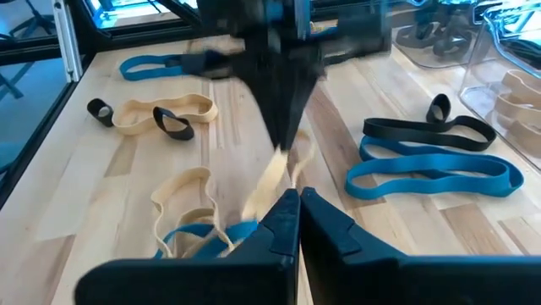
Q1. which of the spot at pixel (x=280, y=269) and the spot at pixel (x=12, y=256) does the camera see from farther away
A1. It's the spot at pixel (x=12, y=256).

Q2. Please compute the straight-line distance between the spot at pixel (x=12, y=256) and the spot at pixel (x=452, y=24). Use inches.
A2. 23.6 inches or so.

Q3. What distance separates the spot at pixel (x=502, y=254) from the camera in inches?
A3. The spot at pixel (x=502, y=254) sits about 9.0 inches away.

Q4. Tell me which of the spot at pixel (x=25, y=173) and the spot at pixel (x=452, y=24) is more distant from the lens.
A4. The spot at pixel (x=452, y=24) is farther.

